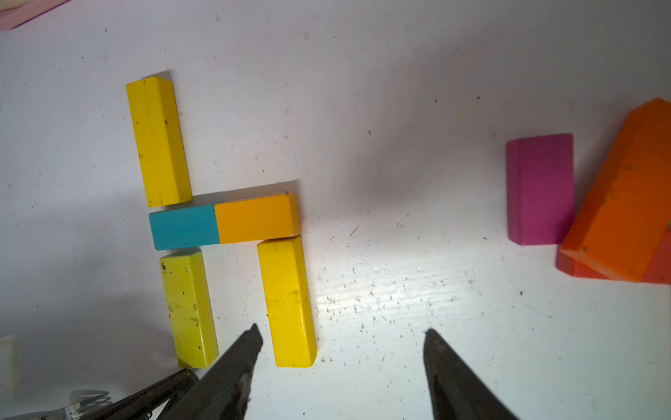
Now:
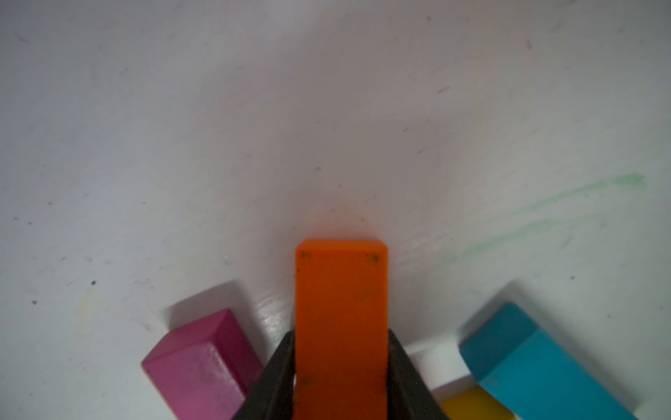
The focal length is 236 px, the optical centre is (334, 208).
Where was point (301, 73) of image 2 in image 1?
out of view
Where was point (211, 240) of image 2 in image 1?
[567, 95]
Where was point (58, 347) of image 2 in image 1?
[434, 137]
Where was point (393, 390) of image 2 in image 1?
on the gripper
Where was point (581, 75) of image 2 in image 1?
out of view
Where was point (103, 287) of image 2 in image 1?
[484, 106]
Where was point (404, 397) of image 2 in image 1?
on the gripper
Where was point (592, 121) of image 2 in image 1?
out of view
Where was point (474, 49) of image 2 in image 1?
out of view
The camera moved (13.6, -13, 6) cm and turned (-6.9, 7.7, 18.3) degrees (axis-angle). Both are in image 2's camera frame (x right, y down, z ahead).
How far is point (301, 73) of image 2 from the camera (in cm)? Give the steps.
In image 1: out of view, so can't triangulate
Depth ≈ 7.4 cm
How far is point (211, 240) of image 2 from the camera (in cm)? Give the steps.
In image 1: (567, 95)
Lens distortion: small, but non-square pixels can throw off triangulation
Depth ≈ 8.6 cm
